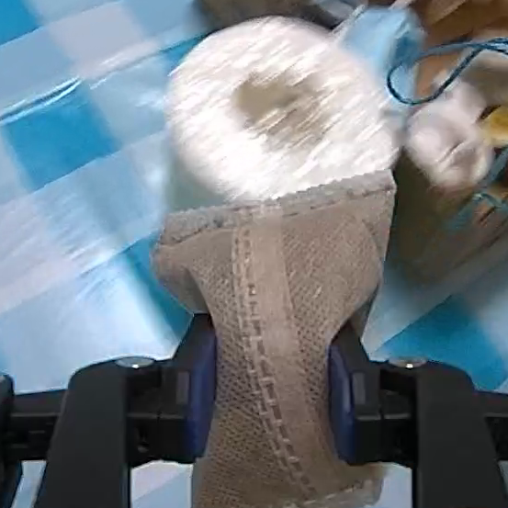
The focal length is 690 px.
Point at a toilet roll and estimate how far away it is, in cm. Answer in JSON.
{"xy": [273, 109], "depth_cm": 28.2}
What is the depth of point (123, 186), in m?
0.363
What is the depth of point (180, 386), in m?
0.102
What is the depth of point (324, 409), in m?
0.130
